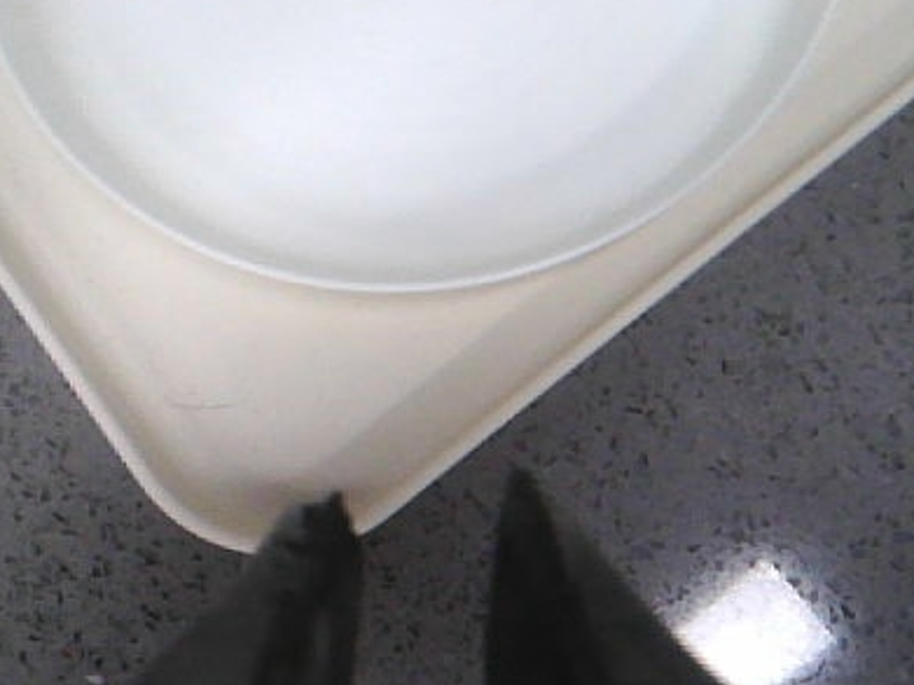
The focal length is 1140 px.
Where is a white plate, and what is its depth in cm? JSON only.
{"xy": [365, 50], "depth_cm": 25.1}
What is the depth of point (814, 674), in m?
0.214
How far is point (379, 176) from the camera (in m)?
0.244
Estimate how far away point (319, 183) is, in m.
0.245
